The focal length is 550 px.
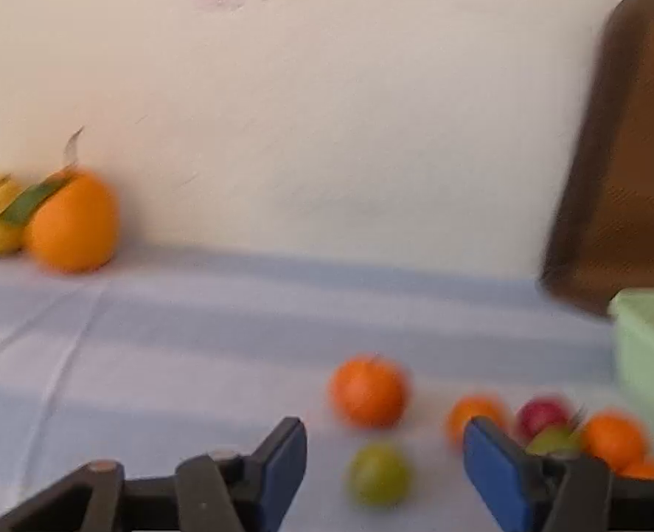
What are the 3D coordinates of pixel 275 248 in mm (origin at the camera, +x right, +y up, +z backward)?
(-47, 16, -496)

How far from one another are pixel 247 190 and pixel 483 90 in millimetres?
221

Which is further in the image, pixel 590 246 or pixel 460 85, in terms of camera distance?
pixel 590 246

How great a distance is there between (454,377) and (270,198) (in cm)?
23.6

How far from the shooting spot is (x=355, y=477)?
0.22m

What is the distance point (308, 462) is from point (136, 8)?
0.38 metres

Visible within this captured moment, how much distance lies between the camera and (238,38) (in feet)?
1.37

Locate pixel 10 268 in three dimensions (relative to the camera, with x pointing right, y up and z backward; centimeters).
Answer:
(-25.5, 0.2, -38.8)

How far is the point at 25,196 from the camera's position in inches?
14.69

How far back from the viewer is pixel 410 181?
47.6 centimetres

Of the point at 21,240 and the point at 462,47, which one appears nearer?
the point at 21,240

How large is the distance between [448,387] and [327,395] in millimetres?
75

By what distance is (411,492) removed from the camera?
23.3cm

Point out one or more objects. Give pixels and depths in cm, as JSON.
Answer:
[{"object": "red fruit", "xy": [542, 417], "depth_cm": 25.9}, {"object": "leaf", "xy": [35, 200], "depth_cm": 37.2}, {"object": "green fruit", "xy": [377, 474], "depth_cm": 21.5}]

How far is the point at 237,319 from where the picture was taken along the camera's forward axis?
36.6 cm

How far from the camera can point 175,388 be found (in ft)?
0.93

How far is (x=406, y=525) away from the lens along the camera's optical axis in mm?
213

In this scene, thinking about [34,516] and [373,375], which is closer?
[34,516]
